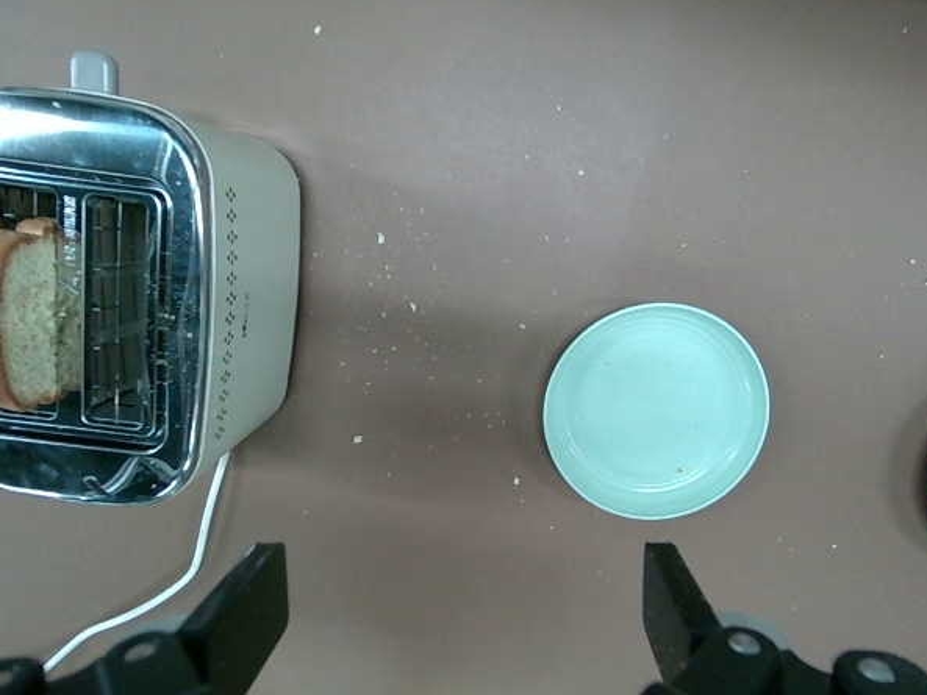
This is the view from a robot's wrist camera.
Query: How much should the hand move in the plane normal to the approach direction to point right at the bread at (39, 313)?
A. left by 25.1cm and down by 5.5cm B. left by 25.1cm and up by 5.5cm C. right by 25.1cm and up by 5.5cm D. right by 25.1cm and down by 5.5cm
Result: B.
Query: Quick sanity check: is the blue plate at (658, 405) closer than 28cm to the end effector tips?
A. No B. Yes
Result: A.
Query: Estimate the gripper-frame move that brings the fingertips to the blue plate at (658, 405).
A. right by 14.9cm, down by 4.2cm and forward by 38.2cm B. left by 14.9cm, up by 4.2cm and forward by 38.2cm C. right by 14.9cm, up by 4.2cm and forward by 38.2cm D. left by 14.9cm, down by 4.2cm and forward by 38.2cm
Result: A.
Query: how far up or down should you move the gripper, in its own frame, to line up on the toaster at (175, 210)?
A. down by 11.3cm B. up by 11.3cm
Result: B.
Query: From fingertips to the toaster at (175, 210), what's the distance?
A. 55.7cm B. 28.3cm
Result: B.
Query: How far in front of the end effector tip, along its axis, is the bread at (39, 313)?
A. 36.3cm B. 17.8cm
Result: B.
